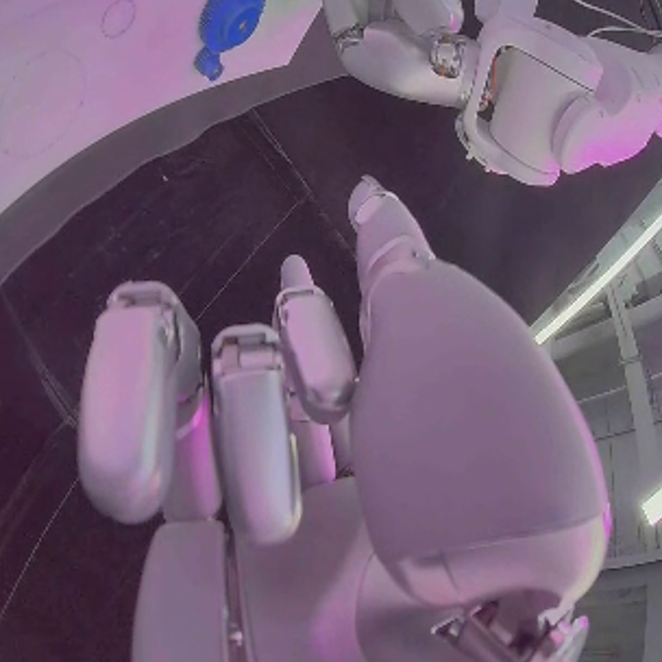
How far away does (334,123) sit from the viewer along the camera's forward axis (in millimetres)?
838

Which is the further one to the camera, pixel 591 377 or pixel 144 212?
pixel 591 377

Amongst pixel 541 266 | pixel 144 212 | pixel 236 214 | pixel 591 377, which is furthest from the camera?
pixel 591 377

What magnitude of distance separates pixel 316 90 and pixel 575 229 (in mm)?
1092

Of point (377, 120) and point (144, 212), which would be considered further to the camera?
point (377, 120)

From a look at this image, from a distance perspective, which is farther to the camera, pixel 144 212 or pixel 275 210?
pixel 275 210

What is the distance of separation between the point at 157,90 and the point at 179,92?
0.096ft

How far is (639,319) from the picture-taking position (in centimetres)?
186.9

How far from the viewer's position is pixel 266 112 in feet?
2.705

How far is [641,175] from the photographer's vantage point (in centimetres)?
71.6

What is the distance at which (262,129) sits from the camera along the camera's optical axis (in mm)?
832

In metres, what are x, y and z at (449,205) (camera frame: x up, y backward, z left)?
(0.354, -0.933, -0.411)

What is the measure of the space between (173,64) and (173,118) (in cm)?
7.2

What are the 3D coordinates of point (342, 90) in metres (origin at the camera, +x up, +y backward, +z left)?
(0.588, -0.782, -0.016)

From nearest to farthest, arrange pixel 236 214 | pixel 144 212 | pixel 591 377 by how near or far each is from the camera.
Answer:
1. pixel 144 212
2. pixel 236 214
3. pixel 591 377

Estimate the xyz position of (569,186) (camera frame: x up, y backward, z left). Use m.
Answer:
(0.439, -0.814, -0.897)

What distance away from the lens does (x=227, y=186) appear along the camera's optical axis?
0.776 meters

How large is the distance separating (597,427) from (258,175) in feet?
10.276

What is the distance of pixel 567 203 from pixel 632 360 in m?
1.780

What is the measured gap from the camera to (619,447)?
1751mm

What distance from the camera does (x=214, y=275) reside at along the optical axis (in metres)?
0.772

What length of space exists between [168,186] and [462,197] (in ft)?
3.017

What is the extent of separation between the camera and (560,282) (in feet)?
3.291
